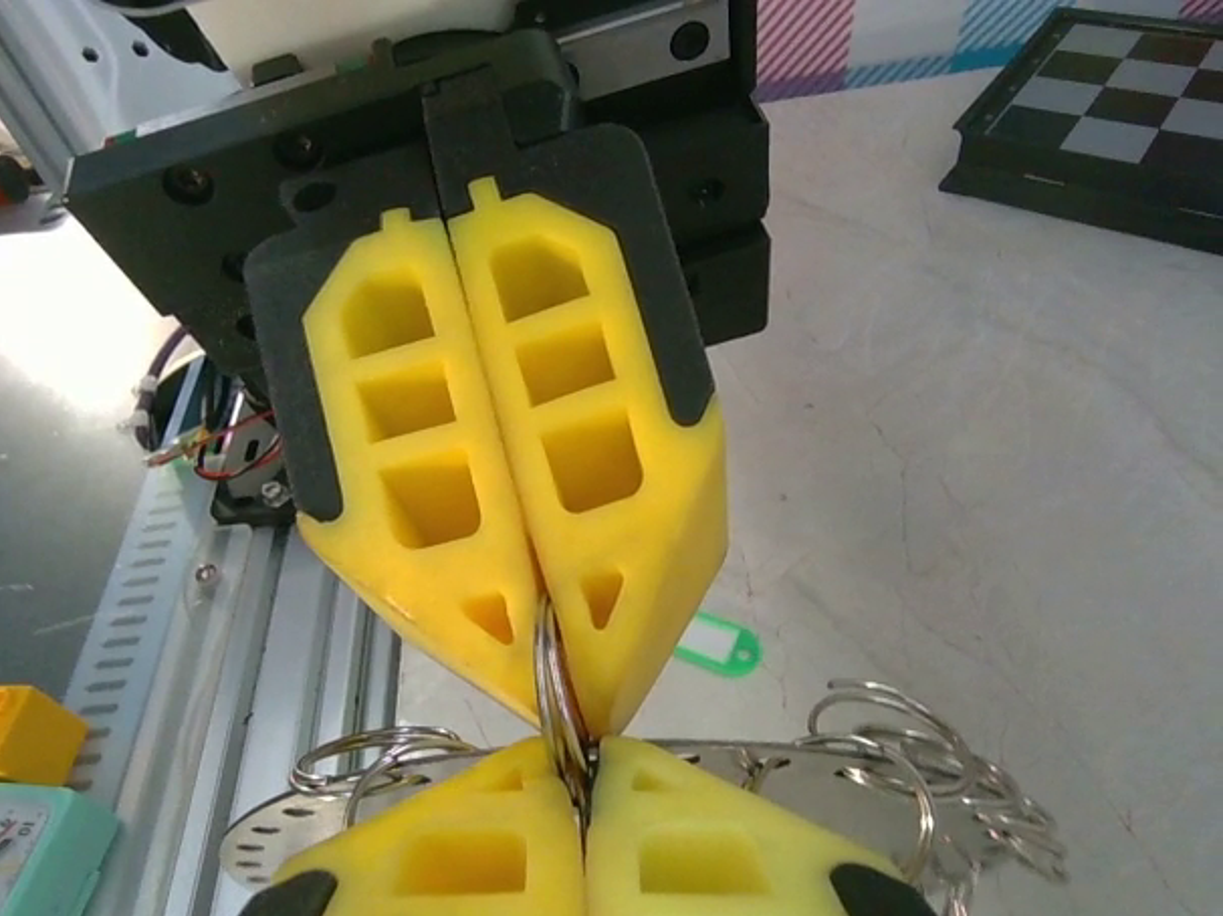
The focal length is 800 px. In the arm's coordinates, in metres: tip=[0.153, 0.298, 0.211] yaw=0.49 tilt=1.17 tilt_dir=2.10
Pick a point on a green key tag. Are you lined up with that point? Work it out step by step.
Green key tag: pixel (713, 644)
Spot straight below the gripper: (580, 785)
Gap right in the image ≈ 0.040 m
Gap up in the image ≈ 0.127 m
Image right, in the arm's axes = (cos(yaw), sin(yaw)) = (cos(0.49), sin(0.49)) = (0.882, 0.471)
Image up, in the arm's axes = (-sin(yaw), cos(yaw)) = (-0.471, 0.882)
Move = gap right · image right + gap up · image up = 0.040 · (0.882, 0.471) + 0.127 · (-0.471, 0.882) = (-0.025, 0.131) m
Target = tip + move = (0.153, 0.298) + (-0.025, 0.131) = (0.128, 0.429) m
Length of the move = √((-0.025)² + 0.131²) = 0.133 m
Lined up (within 0.02 m)? 0.133 ≥ 0.02, so no
